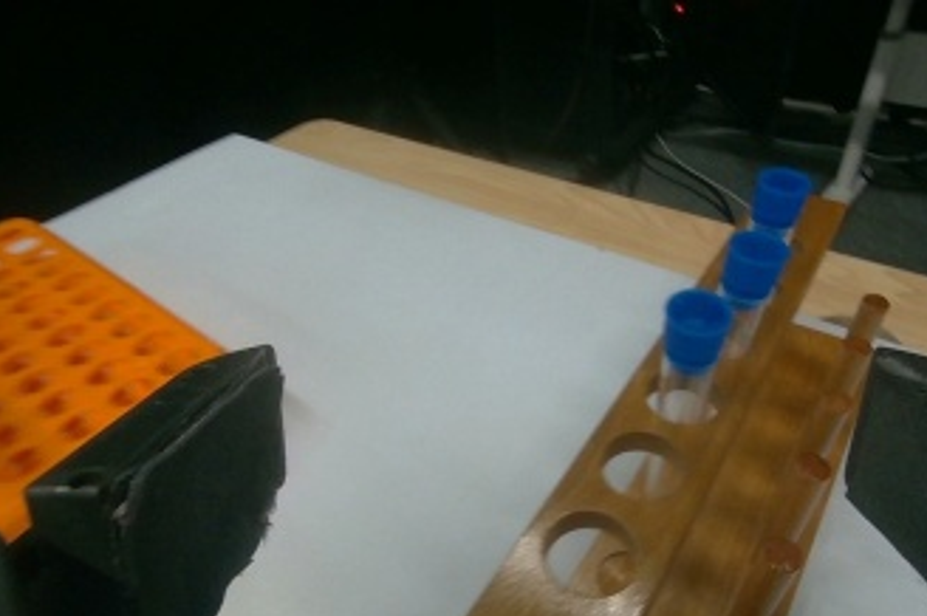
Operator: To get to the blue-capped tube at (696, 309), which way along the depth axis does the orange rack at (38, 346) move, closer to the camera or farther from it?
[A] farther
[B] closer
Robot: [B] closer
Operator: In image coordinates, is the orange rack at (38, 346) located right or left of the blue-capped tube?
[A] left
[B] right
Robot: [A] left
Operator: Looking at this image, is the blue-capped tube too wide for a gripper whose fingers open to 3 cm?
[A] No
[B] Yes
Robot: [A] No
